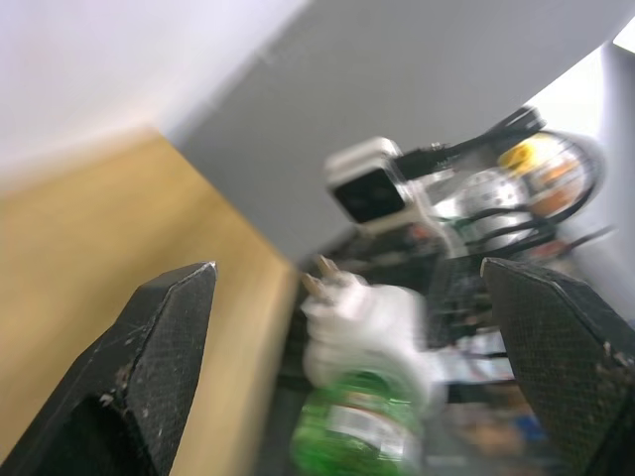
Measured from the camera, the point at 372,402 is 14.1cm away.
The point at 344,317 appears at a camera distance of 15.4cm.
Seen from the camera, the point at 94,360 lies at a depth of 6.1cm.
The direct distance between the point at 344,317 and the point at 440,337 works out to 4.6cm.
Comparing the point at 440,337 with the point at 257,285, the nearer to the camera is the point at 440,337.
